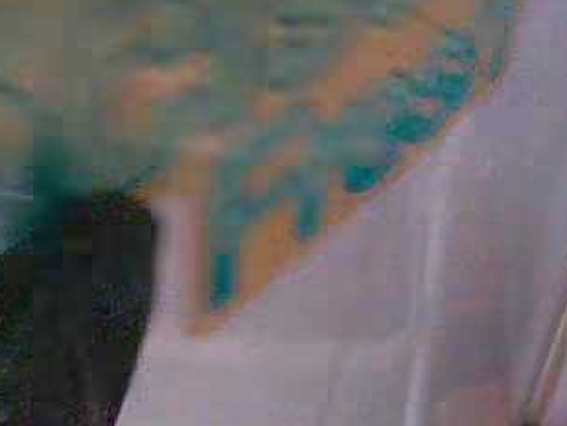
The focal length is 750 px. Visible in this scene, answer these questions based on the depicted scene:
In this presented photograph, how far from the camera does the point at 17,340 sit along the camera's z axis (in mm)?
68

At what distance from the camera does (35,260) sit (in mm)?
78

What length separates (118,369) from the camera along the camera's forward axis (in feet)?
0.286

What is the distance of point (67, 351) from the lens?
2.93 inches

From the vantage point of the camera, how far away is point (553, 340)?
2.087 ft

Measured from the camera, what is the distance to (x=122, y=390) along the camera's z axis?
0.091 meters
